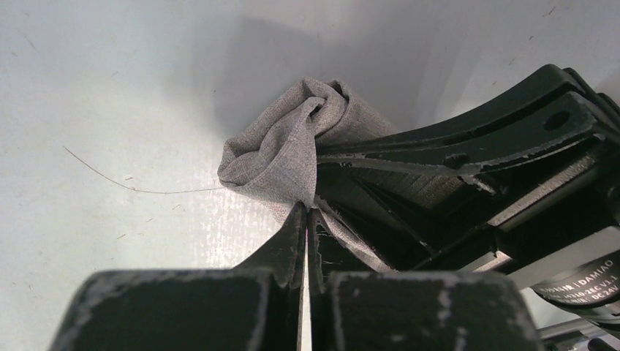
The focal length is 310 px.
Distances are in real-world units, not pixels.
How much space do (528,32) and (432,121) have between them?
0.237 feet

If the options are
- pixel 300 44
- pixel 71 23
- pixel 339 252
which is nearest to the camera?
pixel 339 252

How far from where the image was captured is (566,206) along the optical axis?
0.356 feet

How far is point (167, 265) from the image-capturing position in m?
0.196

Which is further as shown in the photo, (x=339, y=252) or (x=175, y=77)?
(x=175, y=77)

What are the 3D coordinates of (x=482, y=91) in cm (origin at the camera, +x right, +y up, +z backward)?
(10.6, 5.4, -19.4)

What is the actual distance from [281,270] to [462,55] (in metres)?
0.164

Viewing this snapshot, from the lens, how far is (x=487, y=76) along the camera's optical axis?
0.190 meters

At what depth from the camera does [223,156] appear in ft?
0.473

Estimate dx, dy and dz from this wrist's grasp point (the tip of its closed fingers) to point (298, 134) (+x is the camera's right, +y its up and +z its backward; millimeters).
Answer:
(-4, 36, 14)

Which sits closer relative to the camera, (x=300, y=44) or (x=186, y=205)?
(x=300, y=44)

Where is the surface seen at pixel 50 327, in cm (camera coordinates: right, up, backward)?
(-16.4, -9.4, -19.5)

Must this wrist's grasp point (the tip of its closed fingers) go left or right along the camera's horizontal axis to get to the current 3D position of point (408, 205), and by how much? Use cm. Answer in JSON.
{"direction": "right", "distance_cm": 4.6}

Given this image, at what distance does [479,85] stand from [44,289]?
0.930 ft

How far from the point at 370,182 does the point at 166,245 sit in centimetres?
12.8

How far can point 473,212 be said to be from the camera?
5.05 inches

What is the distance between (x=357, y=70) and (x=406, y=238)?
0.089 metres

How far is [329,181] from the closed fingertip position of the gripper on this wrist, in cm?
1.9

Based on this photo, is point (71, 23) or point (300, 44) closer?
point (71, 23)

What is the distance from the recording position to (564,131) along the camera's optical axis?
9.5 centimetres

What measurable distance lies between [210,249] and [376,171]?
12.0 centimetres

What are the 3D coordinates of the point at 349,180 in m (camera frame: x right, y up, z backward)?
(0.018, -0.002, -0.149)

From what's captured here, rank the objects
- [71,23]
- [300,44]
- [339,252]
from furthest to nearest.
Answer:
[300,44] > [71,23] > [339,252]

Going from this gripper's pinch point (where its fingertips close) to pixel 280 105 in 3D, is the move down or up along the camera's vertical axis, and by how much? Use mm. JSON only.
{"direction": "up", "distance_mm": 51}

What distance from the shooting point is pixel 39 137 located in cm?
13.5

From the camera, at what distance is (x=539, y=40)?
0.186m

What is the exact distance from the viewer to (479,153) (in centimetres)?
11.2
